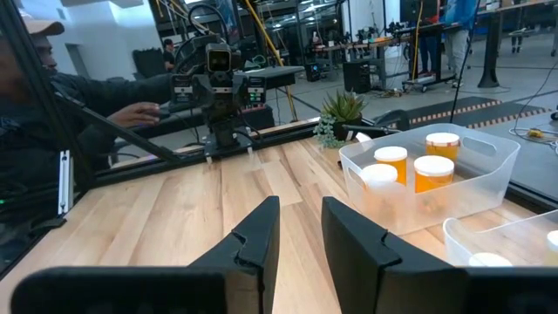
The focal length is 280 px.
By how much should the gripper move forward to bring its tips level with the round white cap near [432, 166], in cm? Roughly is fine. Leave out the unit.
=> 23
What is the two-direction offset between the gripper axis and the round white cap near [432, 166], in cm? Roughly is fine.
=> right 18; down 8
